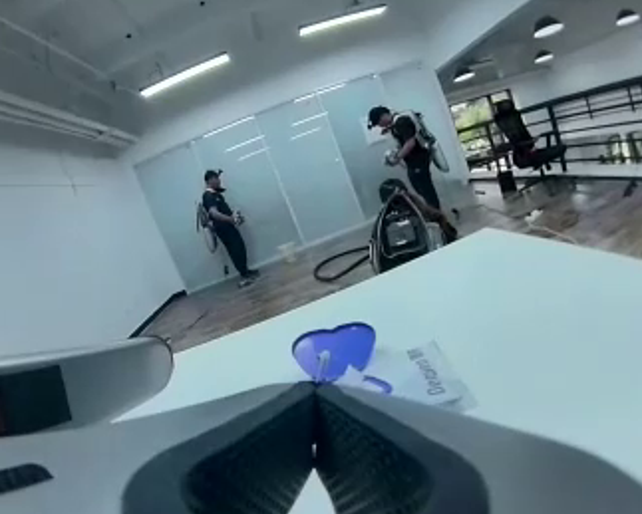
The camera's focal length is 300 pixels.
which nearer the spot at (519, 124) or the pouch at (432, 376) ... The pouch at (432, 376)
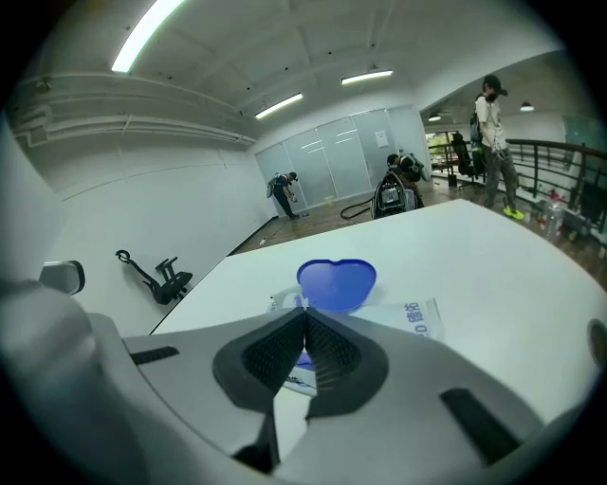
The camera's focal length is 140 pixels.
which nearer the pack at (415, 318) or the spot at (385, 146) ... The pack at (415, 318)
